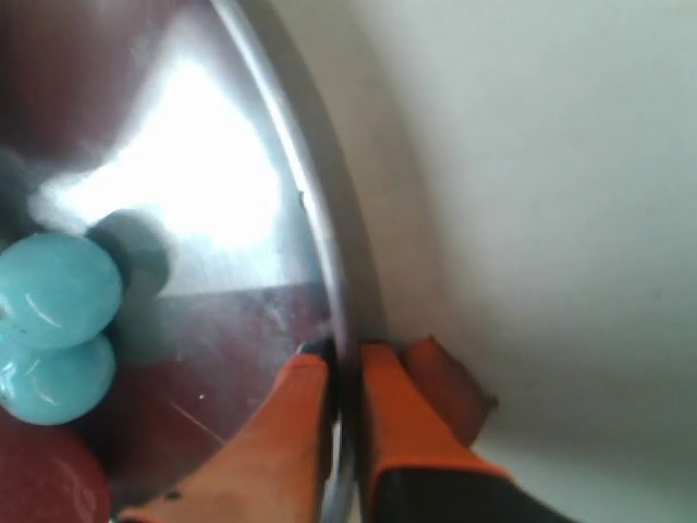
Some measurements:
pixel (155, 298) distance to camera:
6.0 in.
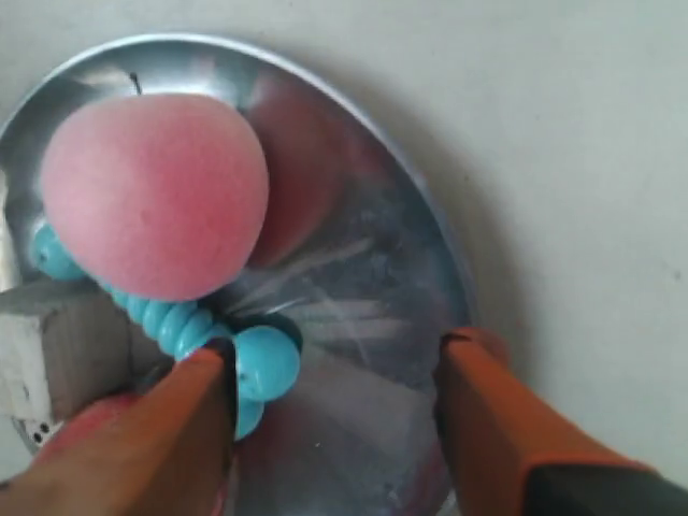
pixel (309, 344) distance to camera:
9.2 in.
